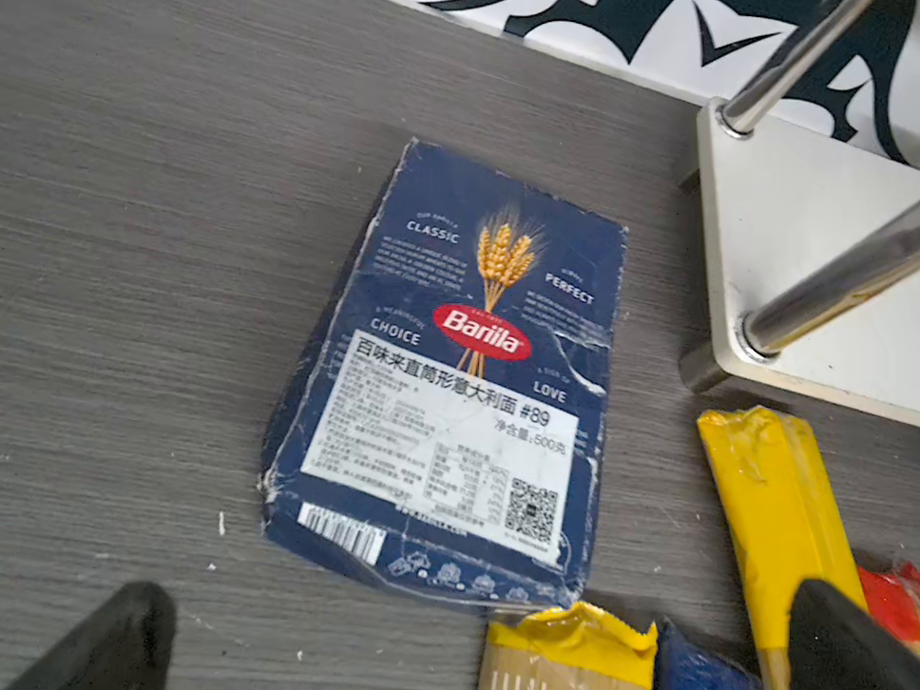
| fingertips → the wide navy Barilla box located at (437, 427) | 199 mm |
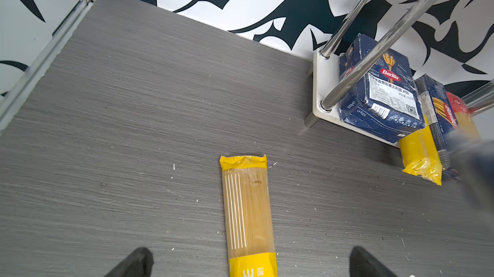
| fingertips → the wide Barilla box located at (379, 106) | 391 mm |
